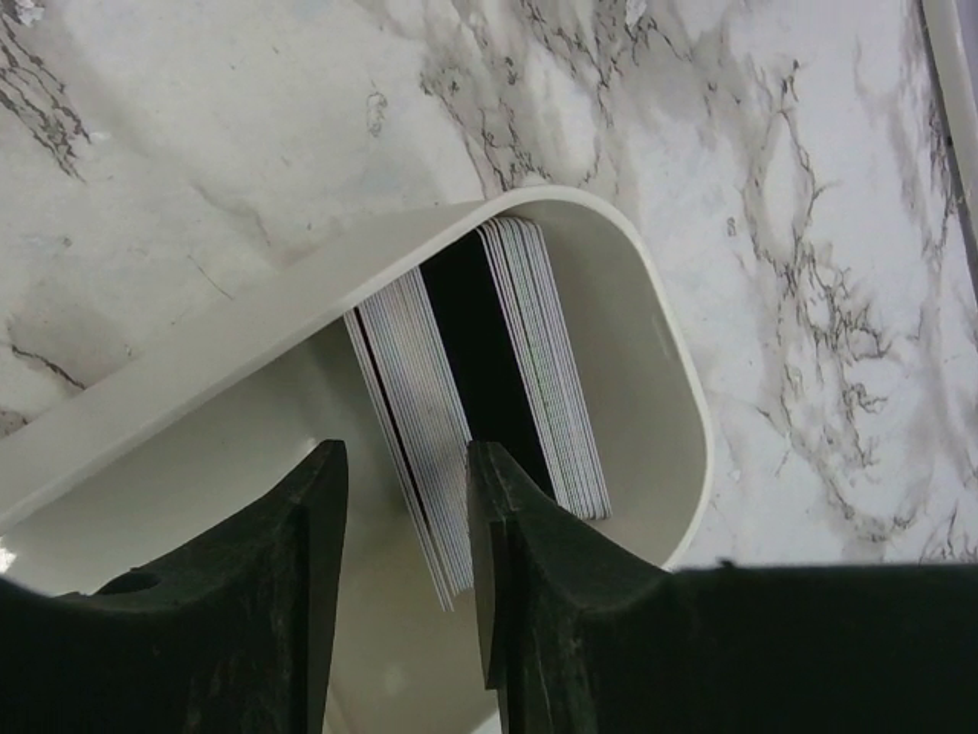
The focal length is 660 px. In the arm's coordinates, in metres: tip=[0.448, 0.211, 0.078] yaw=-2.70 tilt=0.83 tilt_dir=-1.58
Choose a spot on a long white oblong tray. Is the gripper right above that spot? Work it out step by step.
Long white oblong tray: pixel (71, 516)
Where the gripper would land: (400, 448)
Offset right in the picture ~ -0.072 m
Offset up in the picture ~ -0.024 m
Picture right, in the arm's axes = (cos(yaw), sin(yaw)) = (cos(-2.70), sin(-2.70)) = (-0.904, -0.427)
Picture up, in the arm's axes = (-sin(yaw), cos(yaw)) = (0.427, -0.904)
Move = offset right * picture right + offset up * picture up = -0.072 * (-0.904, -0.427) + (-0.024) * (0.427, -0.904) = (0.055, 0.052) m
Goal = tip + move = (0.448, 0.211) + (0.055, 0.052) = (0.503, 0.263) m
Distance to move = sqrt(0.055**2 + 0.052**2) = 0.076 m
Lined up (within 0.02 m)? 0.076 >= 0.02, so no
